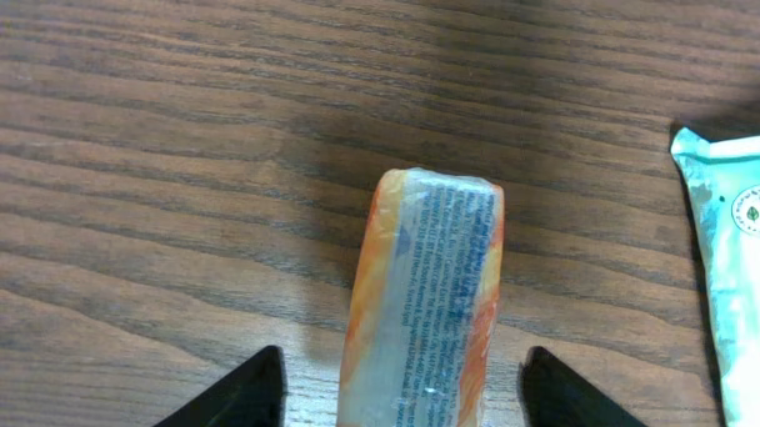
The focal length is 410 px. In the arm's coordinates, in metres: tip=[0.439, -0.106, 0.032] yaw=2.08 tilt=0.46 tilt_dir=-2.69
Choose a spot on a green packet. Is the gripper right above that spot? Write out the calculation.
Green packet: pixel (743, 170)
Spot straight below the gripper: (399, 368)
Error right in the image ≈ 0.095 m
Error up in the image ≈ 0.050 m
Image right, in the arm's axes = (cos(yaw), sin(yaw)) = (cos(2.08), sin(2.08)) = (-0.487, 0.873)
Image up, in the arm's axes = (-sin(yaw), cos(yaw)) = (-0.873, -0.487)
Move = error right * image right + error up * image up = 0.095 * (-0.487, 0.873) + 0.050 * (-0.873, -0.487) = (-0.090, 0.059) m
New position = tip + move = (0.439, -0.106) + (-0.090, 0.059) = (0.349, -0.047) m
Length of the move = sqrt((-0.090)^2 + 0.059^2) = 0.108 m
Lined up (within 0.02 m)? 0.108 >= 0.02, so no
